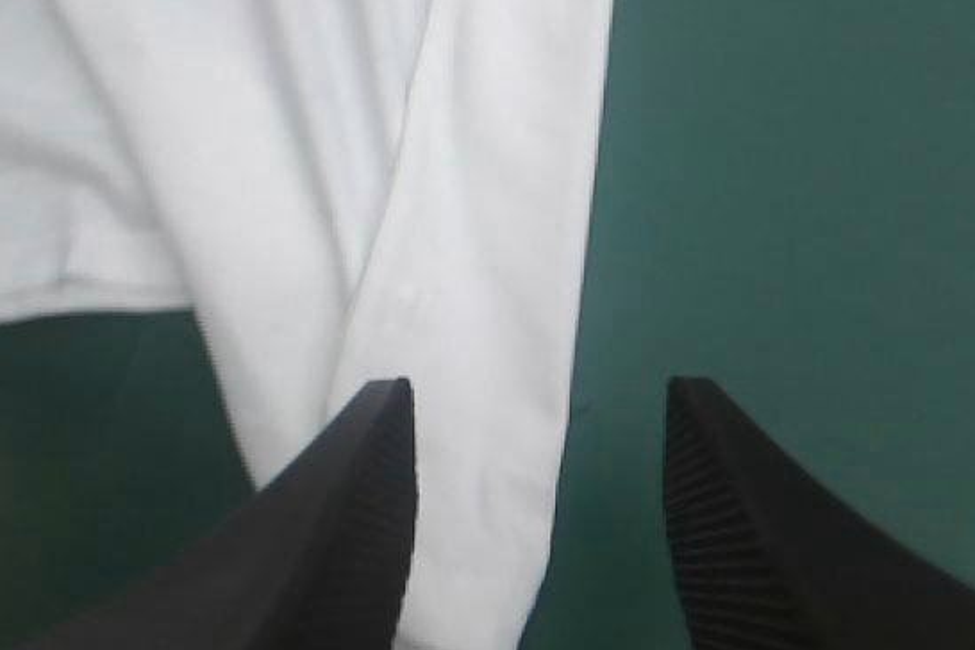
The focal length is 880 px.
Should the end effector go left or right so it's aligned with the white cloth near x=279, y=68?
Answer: Left.
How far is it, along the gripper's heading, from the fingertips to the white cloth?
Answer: 22 centimeters.
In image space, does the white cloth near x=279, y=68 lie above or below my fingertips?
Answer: Above.
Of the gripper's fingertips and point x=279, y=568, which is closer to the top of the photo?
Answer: The gripper's fingertips.
